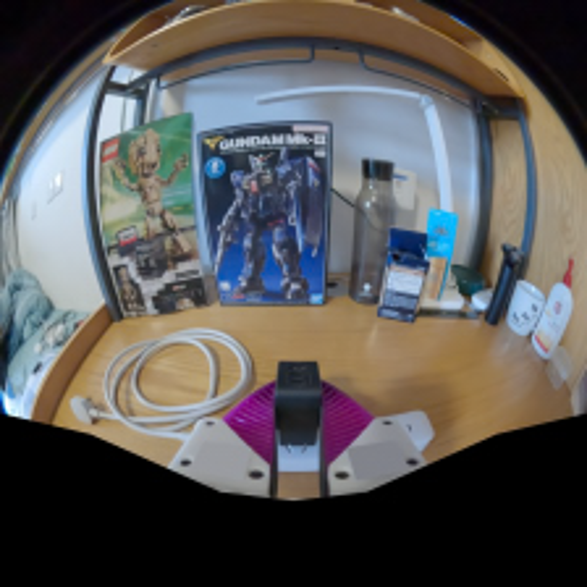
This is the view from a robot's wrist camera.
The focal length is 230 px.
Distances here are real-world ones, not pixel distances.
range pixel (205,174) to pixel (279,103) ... 271 millimetres.
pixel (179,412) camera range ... 205 millimetres.
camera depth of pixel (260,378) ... 265 millimetres.
